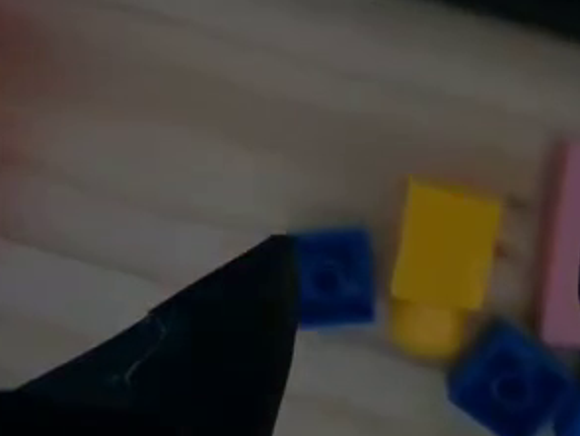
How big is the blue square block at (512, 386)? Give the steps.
True size ≈ 3.5 cm
Opposite edges: (468, 352), (551, 416)
Size in pixels = √((551 − 468)² + (416 − 352)²) = 105 px
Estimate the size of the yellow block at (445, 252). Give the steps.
True size ≈ 3.7 cm
Opposite edges: (436, 304), (456, 191)
Size in pixels = √((456 − 436)² + (304 − 191)²) = 115 px
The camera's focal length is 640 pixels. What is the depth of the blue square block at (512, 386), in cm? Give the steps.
Depth = focal length × true size ÷ size in pixels = 640 × 3.5 ÷ 105 = 21.3 cm
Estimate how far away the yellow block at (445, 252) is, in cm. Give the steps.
Depth = focal length × true size ÷ size in pixels = 640 × 3.7 ÷ 115 = 20.6 cm
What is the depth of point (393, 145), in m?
0.24
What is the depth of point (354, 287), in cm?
21.7
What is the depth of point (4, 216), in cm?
24.0
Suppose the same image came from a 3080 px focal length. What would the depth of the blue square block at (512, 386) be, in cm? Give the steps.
Depth = focal length × true size ÷ size in pixels = 3080 × 3.5 ÷ 105 = 102.7 cm
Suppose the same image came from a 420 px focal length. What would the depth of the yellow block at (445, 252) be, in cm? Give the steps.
Depth = focal length × true size ÷ size in pixels = 420 × 3.7 ÷ 115 = 13.5 cm
